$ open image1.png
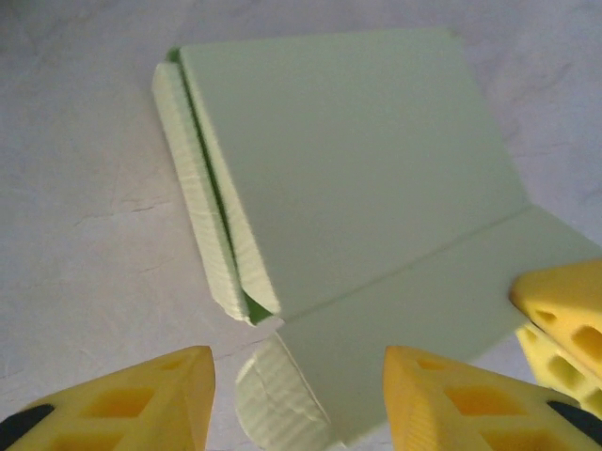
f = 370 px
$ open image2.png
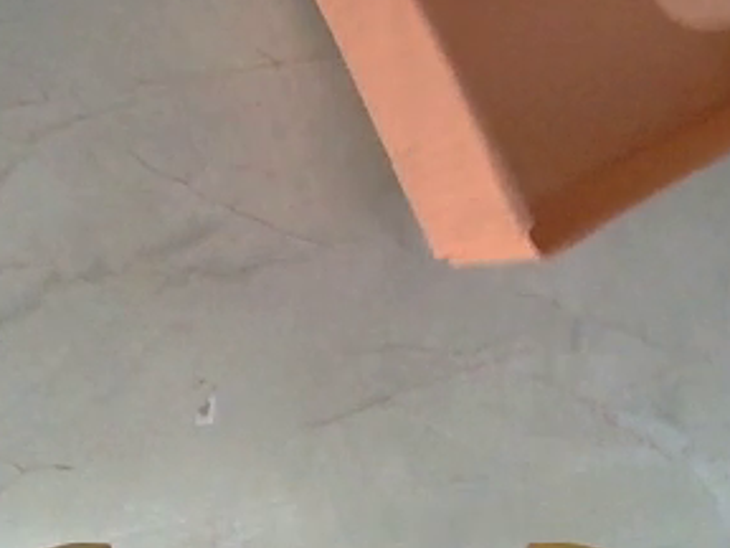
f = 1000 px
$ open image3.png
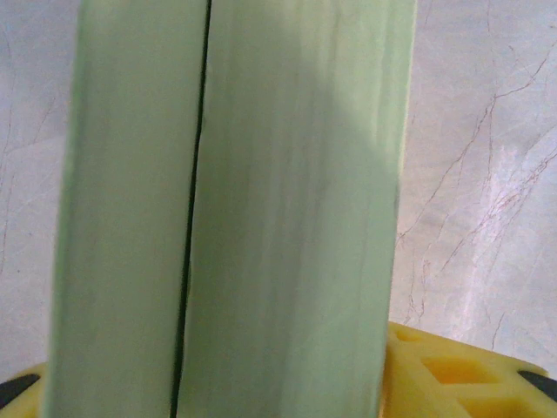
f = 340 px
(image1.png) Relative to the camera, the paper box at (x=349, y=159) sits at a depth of 14.5 cm.
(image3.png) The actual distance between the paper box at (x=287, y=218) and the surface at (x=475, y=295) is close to 14.3 cm.
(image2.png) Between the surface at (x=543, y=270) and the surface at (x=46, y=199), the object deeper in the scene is the surface at (x=543, y=270).
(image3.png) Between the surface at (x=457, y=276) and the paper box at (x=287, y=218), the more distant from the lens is the surface at (x=457, y=276).
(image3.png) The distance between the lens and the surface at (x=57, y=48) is 18.0 cm.
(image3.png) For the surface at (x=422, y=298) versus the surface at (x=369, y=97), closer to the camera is the surface at (x=369, y=97).
